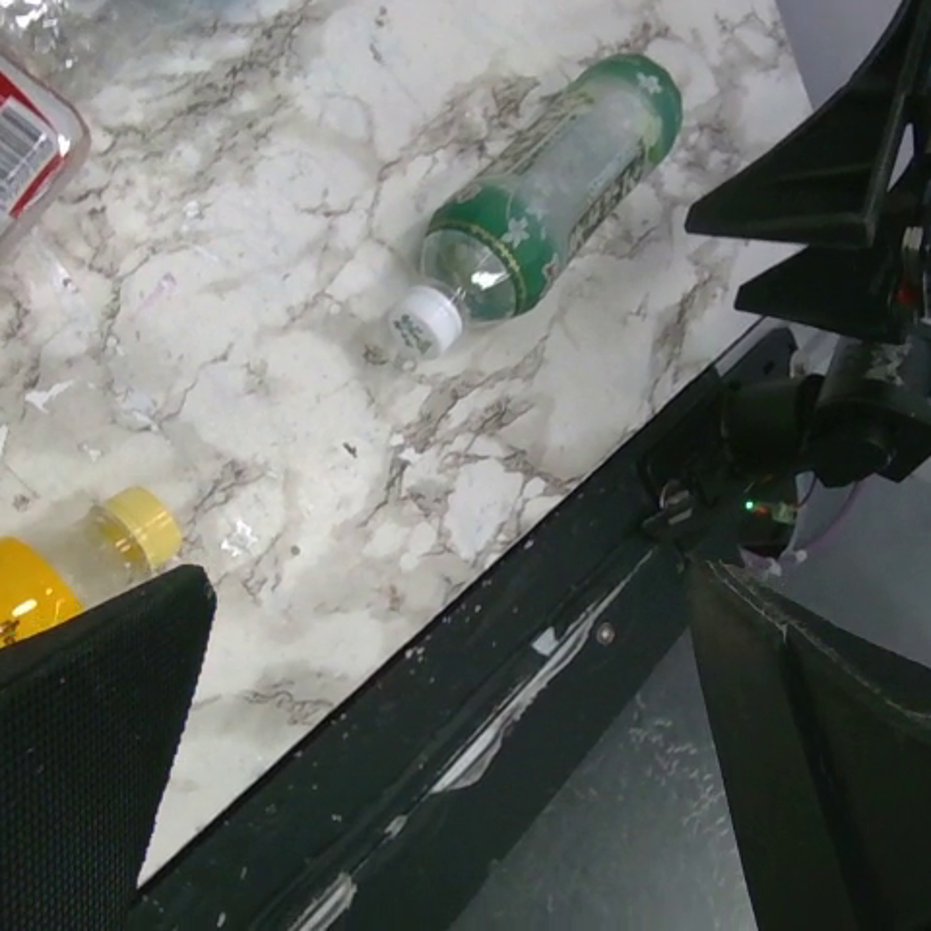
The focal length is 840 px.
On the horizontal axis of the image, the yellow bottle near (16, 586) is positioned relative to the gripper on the left.
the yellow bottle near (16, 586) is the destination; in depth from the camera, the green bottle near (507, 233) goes closer
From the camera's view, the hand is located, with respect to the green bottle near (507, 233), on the left.
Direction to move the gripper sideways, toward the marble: left.
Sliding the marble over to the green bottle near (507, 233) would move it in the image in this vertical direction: up.
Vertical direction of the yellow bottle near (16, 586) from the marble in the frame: down
